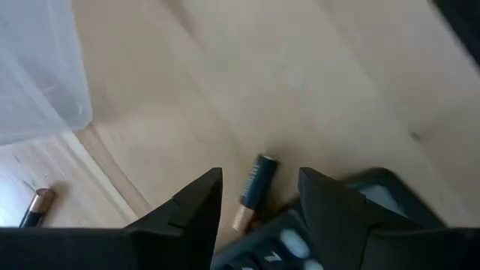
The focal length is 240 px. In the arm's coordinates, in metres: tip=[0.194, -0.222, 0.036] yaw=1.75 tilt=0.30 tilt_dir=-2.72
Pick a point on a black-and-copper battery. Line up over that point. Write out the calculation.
Black-and-copper battery: pixel (262, 172)
Spot straight below the gripper: (263, 162)
Gap right in the picture ~ 0.000 m
Gap up in the picture ~ -0.007 m
Picture right, in the arm's axes = (cos(yaw), sin(yaw)) = (cos(1.75), sin(1.75)) = (-0.178, 0.984)
Picture up, in the arm's axes = (-sin(yaw), cos(yaw)) = (-0.984, -0.178)
Move = gap right * picture right + gap up * picture up = 0.000 * (-0.178, 0.984) + (-0.007) * (-0.984, -0.178) = (0.007, 0.001) m
New position = tip + move = (0.194, -0.222) + (0.007, 0.001) = (0.201, -0.221) m
Length of the move = sqrt(0.007**2 + 0.001**2) = 0.007 m
Lined up before moving (within 0.02 m)? 0.007 < 0.02, so yes
